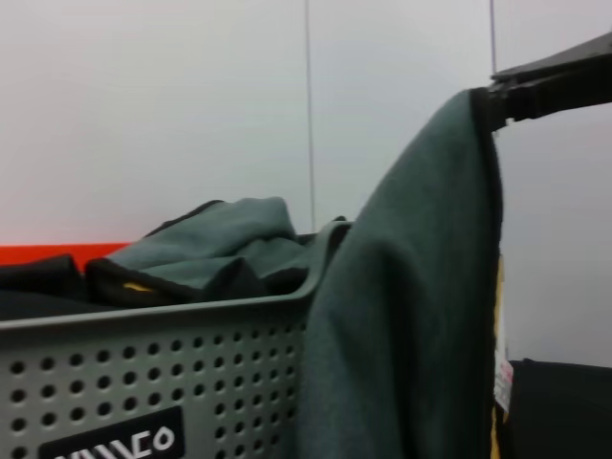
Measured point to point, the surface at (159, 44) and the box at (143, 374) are 0.392 meters apart.
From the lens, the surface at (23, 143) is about 0.467 meters away.
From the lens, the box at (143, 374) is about 0.241 meters away.
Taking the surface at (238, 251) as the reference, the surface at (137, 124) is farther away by 0.153 meters.
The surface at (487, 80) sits 0.897 meters from the camera.
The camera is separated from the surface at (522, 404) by 0.680 meters.
